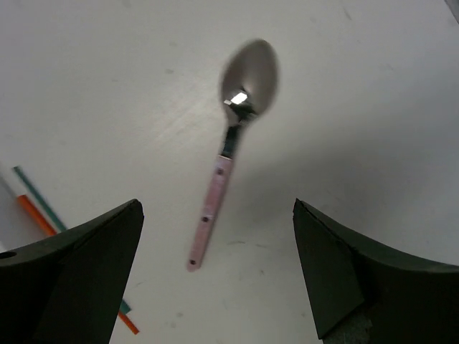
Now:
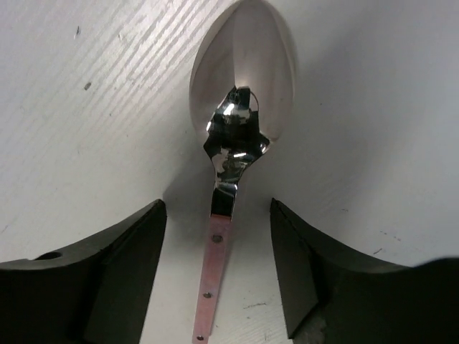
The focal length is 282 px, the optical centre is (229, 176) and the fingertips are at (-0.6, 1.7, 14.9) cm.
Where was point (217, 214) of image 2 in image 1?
[223, 155]
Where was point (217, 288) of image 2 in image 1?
[213, 214]
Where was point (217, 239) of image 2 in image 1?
[219, 171]
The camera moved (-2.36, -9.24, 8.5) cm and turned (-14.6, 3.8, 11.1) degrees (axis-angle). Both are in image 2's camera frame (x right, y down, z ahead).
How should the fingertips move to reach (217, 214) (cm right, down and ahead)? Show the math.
In image 1: (223, 155)
Lens distortion: small
Without the rotation = (223, 155) rotated by (14.6, -3.8, -11.1) degrees = (192, 83)
Shift in y = 83 − 214 = -131 px
Pixels from centre = 83 − 176 = -93 px
Depth = (focal length × move down − pixels from centre × move ahead) / shift = (282 × (-9.24) − (-93) × 8.5) / (-131) = (-2605.68 − (-790.5)) / (-131) = -1815.18 / (-131) = 13.9 cm
Right of the camera = (x − centre x) × depth / focal length = (217 − 229) × 13.9 / 282 = -0.6 cm
Down from the camera = (y − centre y) × depth / focal length = (214 − 176) × 13.9 / 282 = 1.9 cm
From the fingertips = (right, down, depth) − fingertips = (-0.6, 1.9, 13.9) − (-0.6, 1.7, 14.9) = (0.0, 0.2, -1.0) cm
Is that point where the fingertips would close? yes
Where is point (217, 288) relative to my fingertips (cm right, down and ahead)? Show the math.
In image 1: (213, 214)
Lens distortion: small
Without the rotation = (213, 214) rotated by (14.6, -3.8, -11.1) degrees = (195, 146)
Shift in y = 146 − 288 = -142 px
Pixels from centre = 146 − 176 = -30 px
Depth = (focal length × move down − pixels from centre × move ahead) / shift = (282 × (-9.24) − (-30) × 8.5) / (-142) = (-2605.68 − (-255)) / (-142) = -2350.68 / (-142) = 16.6 cm
Right of the camera = (x − centre x) × depth / focal length = (217 − 229) × 16.6 / 282 = -0.7 cm
Down from the camera = (y − centre y) × depth / focal length = (288 − 176) × 16.6 / 282 = 6.6 cm
From the fingertips = (right, down, depth) − fingertips = (-0.7, 6.6, 16.6) − (-0.6, 1.7, 14.9) = (-0.1, 4.9, 1.7) cm
Is that point where the fingertips would close? no
